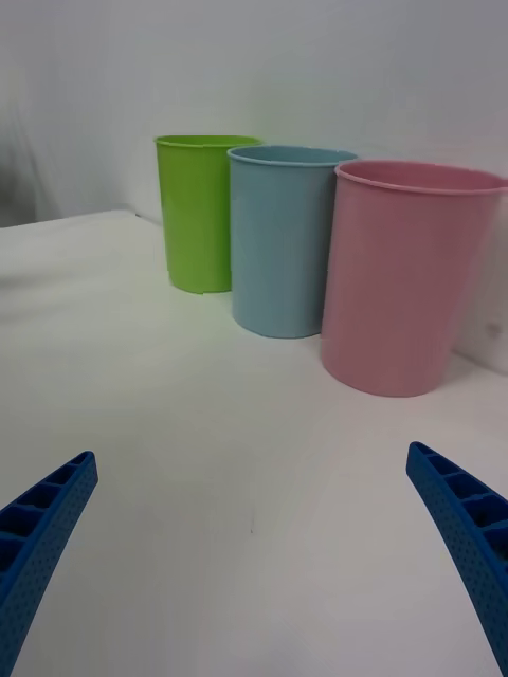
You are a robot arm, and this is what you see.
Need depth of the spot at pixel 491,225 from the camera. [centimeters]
37.6cm
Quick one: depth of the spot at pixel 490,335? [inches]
19.9in
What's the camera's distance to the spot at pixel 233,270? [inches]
22.5in
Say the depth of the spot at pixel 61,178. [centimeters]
137.2cm
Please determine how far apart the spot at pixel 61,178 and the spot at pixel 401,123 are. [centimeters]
122.2cm
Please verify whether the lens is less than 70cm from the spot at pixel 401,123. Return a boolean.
True
